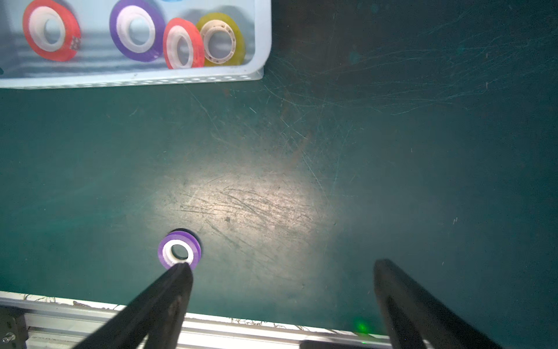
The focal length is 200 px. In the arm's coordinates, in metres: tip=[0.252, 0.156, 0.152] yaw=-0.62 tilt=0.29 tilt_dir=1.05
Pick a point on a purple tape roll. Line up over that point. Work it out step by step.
Purple tape roll: at (121, 18)
Where the gripper would land: (282, 190)
Error right in the image ~ -0.171 m
Error up in the image ~ 0.172 m
Image right, in the arm's axes = (cos(yaw), sin(yaw)) = (cos(-0.62), sin(-0.62)) = (0.814, -0.581)
Image up, in the arm's axes = (-sin(yaw), cos(yaw)) = (0.581, 0.814)
Move = error right * image right + error up * image up = -0.171 * (0.814, -0.581) + 0.172 * (0.581, 0.814) = (-0.039, 0.239) m
Target = tip + move = (0.252, 0.156) + (-0.039, 0.239) = (0.213, 0.395) m
Distance to move = sqrt((-0.039)**2 + 0.239**2) = 0.242 m
Lined up before moving (within 0.02 m)? 0.242 >= 0.02, so no
